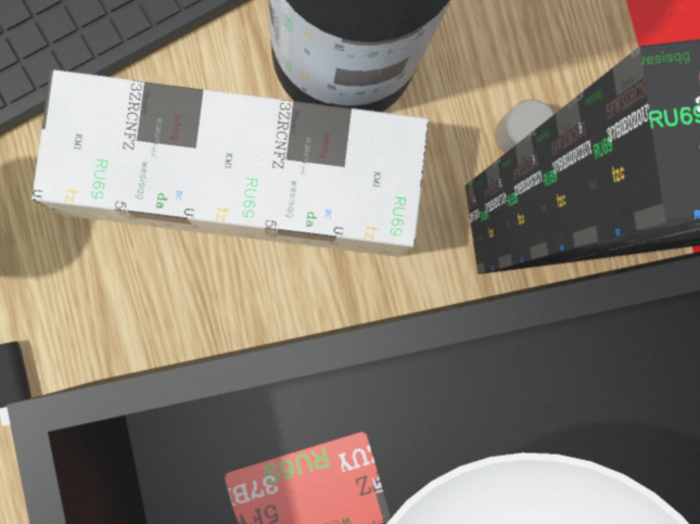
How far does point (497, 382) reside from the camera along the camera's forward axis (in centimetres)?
54.6

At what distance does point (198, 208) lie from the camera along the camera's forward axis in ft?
1.557

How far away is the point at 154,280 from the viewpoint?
54.0 cm

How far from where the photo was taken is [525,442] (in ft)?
1.788

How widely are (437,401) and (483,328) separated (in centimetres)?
17.3

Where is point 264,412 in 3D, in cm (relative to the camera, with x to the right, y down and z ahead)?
(-5.0, 8.8, 53.6)

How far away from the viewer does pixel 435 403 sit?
21.37 inches

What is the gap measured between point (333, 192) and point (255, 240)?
84 mm

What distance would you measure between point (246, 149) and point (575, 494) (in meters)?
0.238

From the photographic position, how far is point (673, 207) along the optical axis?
10.97 inches

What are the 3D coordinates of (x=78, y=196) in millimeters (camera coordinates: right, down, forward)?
(-139, -33, 471)

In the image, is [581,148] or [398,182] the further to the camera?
[398,182]

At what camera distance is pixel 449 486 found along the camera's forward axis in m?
0.440

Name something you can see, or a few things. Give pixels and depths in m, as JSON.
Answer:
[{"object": "box", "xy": [230, 164], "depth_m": 0.477}, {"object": "plug", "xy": [8, 375], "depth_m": 0.513}, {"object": "card", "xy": [307, 497], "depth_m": 0.533}]

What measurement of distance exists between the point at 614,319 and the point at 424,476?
14.8cm

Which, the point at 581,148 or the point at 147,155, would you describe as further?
the point at 147,155

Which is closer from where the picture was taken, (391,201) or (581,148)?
(581,148)

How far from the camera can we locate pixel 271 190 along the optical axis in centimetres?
47.8
